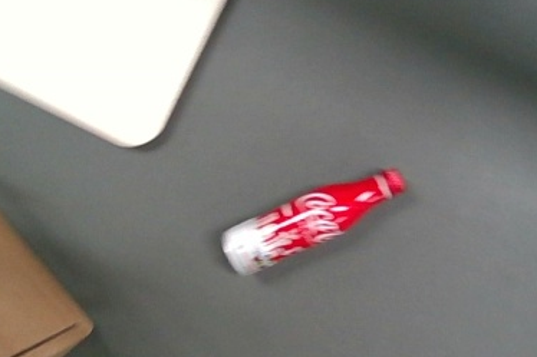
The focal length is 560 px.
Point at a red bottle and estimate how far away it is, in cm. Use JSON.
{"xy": [320, 215], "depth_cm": 55.1}
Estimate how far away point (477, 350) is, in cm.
60.3
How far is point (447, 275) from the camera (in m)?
0.59
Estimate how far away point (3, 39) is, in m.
0.57
